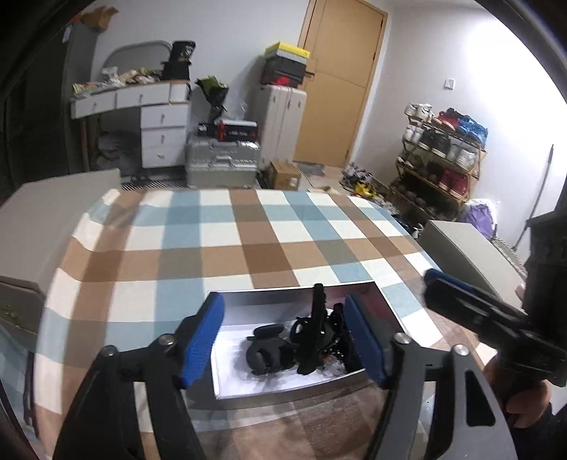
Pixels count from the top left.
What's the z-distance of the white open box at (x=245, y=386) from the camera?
~17.2 centimeters

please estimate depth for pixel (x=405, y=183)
~155.3 centimeters

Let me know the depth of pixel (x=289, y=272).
~31.1 centimeters

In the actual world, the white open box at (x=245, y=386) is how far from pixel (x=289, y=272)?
~17.3 centimeters

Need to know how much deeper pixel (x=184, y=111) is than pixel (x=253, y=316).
~94.9 centimeters

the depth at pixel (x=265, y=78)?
~137.1 centimeters

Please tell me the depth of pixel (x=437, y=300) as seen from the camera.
~10.0 centimeters

